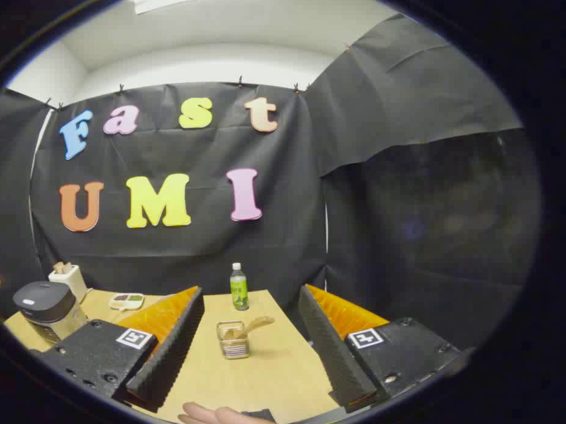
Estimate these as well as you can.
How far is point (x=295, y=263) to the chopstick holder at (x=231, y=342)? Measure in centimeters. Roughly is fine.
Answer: Roughly 70 centimeters
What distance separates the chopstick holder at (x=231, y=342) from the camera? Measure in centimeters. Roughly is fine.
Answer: Roughly 35 centimeters
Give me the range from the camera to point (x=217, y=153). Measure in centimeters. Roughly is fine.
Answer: Roughly 94 centimeters
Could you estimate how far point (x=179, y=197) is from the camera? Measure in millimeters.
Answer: Roughly 870 millimeters
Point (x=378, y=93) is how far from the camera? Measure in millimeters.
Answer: Roughly 605 millimeters
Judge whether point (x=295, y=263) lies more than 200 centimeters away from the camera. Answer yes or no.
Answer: No
